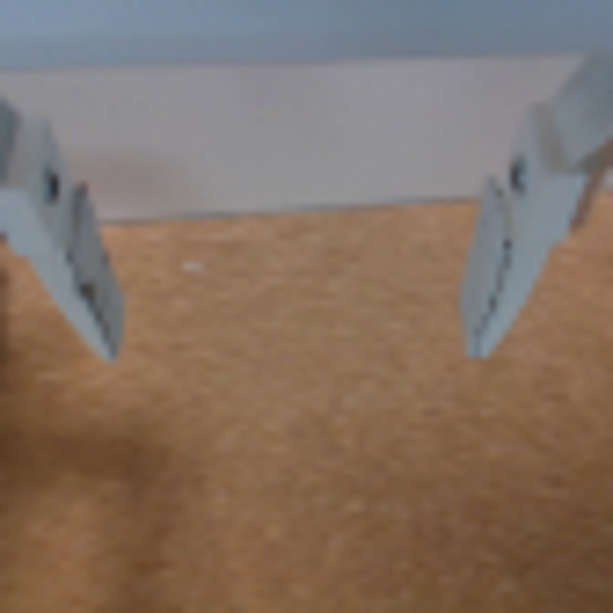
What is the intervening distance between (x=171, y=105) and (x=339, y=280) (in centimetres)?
13.2

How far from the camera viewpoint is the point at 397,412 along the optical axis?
39.3 centimetres

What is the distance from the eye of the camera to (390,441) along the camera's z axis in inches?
15.12

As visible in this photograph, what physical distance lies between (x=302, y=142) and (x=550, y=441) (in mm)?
205

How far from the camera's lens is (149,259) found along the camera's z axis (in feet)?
1.488

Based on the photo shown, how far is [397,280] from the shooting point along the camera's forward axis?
17.28 inches

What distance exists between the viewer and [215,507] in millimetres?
370

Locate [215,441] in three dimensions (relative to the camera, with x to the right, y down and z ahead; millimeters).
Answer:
(-50, 68, 388)

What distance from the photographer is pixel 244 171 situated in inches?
17.29

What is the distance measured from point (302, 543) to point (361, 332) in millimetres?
119

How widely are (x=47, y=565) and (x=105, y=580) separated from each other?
0.095ft

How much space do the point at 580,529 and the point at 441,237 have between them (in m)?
0.181

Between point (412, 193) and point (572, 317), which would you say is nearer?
point (572, 317)

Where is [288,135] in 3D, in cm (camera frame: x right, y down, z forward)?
(-1.4, -9.5, 42.1)

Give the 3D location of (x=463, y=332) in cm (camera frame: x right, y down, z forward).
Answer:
(8.1, 1.3, 41.8)

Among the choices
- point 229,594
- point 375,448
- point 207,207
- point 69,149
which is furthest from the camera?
point 207,207

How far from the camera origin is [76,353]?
419 millimetres

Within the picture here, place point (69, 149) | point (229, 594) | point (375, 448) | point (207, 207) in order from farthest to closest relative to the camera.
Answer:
point (207, 207) → point (69, 149) → point (375, 448) → point (229, 594)

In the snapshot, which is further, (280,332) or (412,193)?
(412,193)

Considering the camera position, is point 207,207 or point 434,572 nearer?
point 434,572

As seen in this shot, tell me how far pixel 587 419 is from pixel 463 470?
7.0 centimetres

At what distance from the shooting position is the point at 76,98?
0.390m

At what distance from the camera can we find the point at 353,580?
349 mm
